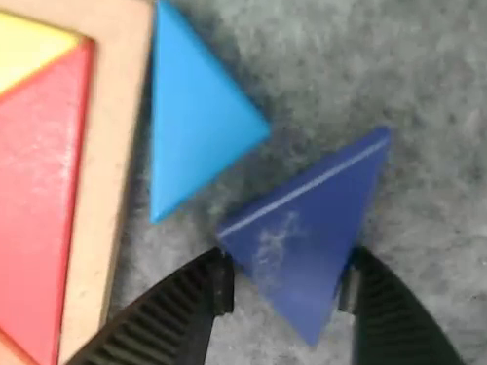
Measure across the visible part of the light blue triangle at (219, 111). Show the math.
Actual size: about 2.2 cm
Edges: (153, 110), (259, 112)
Size in pixels = sqrt((259 - 153)^2 + (112 - 110)^2) = 106 px
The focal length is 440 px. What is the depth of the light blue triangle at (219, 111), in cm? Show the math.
Depth = focal length * actual size / size in pixels = 440 * 2.2 / 106 = 9.1 cm
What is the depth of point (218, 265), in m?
0.114
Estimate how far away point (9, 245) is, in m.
0.110
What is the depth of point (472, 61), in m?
0.096
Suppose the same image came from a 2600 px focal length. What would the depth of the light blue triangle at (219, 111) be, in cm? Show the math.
Depth = focal length * actual size / size in pixels = 2600 * 2.2 / 106 = 54.0 cm
